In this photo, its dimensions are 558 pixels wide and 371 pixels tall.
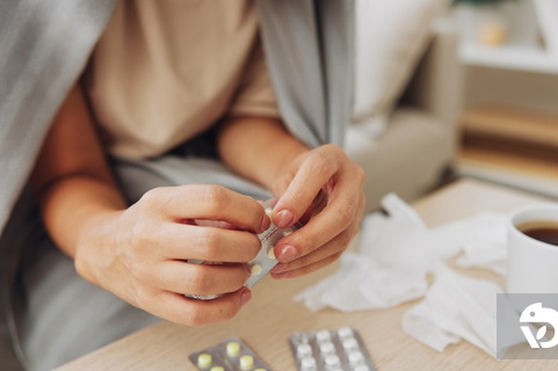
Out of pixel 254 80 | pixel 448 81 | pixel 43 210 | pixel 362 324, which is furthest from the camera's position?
pixel 448 81

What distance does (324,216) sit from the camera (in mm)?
454

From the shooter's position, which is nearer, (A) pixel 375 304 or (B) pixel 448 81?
(A) pixel 375 304

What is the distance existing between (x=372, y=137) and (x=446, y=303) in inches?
35.7

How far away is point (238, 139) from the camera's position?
2.53 ft

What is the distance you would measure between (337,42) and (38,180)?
0.39m

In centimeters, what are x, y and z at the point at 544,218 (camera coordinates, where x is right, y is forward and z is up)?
(24, 53, -3)

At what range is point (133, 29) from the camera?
27.2 inches

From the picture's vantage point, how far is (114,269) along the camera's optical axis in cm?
47

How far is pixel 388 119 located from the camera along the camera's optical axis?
1.52 metres

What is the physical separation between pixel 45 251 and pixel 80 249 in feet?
0.65

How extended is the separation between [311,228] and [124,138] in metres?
0.37

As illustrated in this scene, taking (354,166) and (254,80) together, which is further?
(254,80)

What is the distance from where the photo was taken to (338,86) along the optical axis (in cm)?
75

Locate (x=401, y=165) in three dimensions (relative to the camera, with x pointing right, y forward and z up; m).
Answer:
(0.30, 1.43, 0.05)

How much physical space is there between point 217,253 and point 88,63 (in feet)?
1.31

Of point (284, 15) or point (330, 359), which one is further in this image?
point (284, 15)

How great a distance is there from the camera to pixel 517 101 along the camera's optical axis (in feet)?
6.97

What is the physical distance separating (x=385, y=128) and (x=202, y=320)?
1113 mm

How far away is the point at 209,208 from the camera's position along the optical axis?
38 centimetres

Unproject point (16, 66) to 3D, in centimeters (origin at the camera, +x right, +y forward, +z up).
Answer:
(-25, 58, 11)

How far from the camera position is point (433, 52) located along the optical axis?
1.52 metres

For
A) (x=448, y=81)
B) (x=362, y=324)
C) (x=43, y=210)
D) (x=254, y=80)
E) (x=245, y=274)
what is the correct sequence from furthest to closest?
1. (x=448, y=81)
2. (x=254, y=80)
3. (x=43, y=210)
4. (x=362, y=324)
5. (x=245, y=274)
